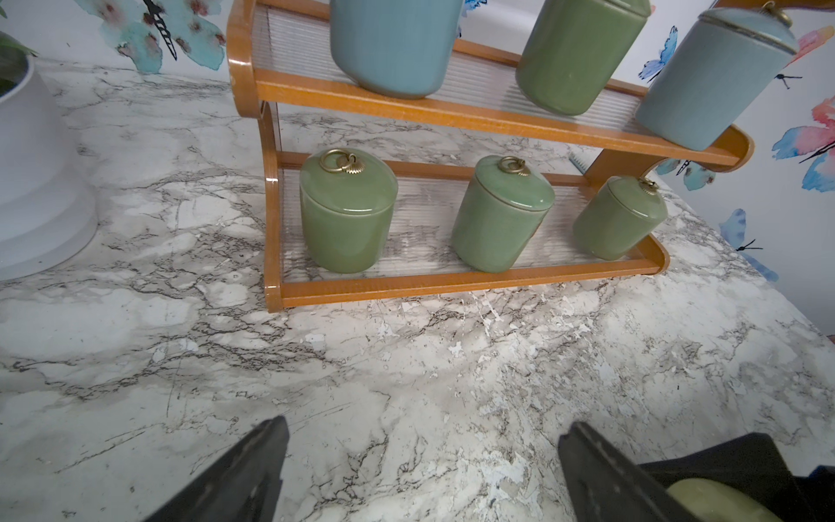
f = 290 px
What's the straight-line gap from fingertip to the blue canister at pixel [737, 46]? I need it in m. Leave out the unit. 0.369
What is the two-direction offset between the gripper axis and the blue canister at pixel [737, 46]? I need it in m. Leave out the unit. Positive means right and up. [0.259, 0.130]
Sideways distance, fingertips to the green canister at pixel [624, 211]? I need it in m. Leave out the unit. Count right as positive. 0.229
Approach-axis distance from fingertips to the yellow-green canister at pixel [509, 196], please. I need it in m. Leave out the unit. 0.188
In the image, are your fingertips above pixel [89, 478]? Yep
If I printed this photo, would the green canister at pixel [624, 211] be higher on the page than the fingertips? Yep
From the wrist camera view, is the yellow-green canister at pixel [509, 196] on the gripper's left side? Nope
